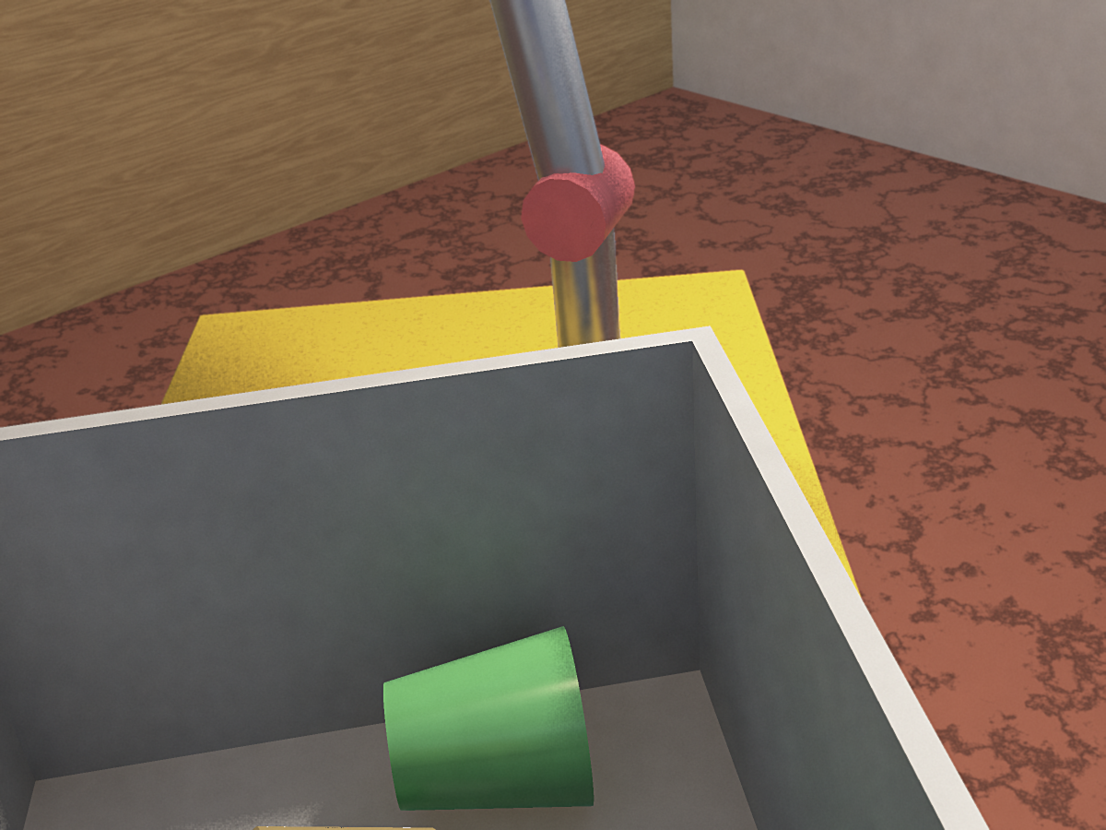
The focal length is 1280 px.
- How much distance separates the camera from the cup @ (491, 730), in cm?
- 61.3 cm
- Which one is more in the foreground, the spot at (930, 314) or the spot at (747, 777)?
- the spot at (747, 777)
- how far is it the spot at (89, 624) to the cup @ (491, 730)
In cm, please.
- 21.8 cm
- How far away from the viewer does the spot at (641, 359) sit, in cm?
- 62.5 cm
- Quick one: the spot at (739, 782) nearer the lens than the spot at (1082, 303)?
- yep
- What is the depth value of the spot at (89, 624), in cm?
- 65.8 cm
- From where this photo was taken, how far away is the spot at (723, 603), in cm?
- 64.4 cm
